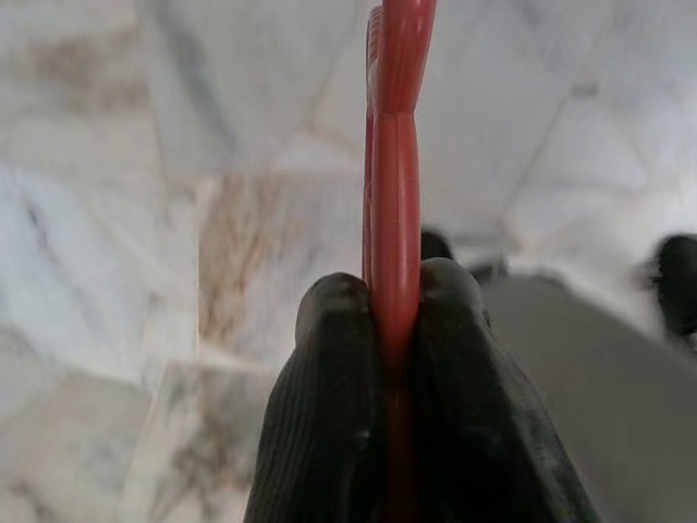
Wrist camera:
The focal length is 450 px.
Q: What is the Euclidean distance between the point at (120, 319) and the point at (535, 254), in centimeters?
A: 65.5
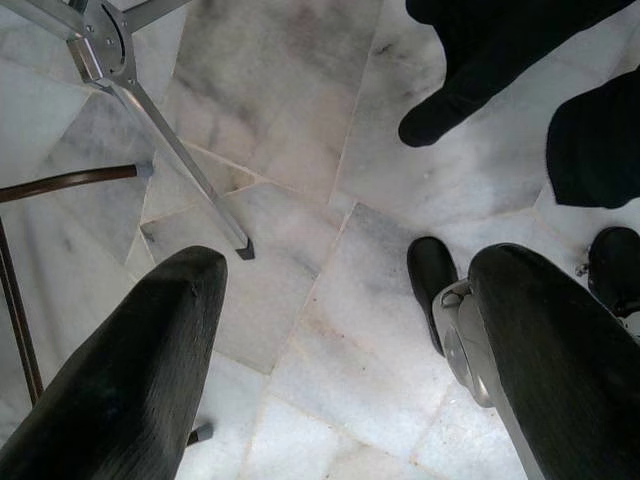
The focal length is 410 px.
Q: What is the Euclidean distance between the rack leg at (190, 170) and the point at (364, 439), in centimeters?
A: 50.7
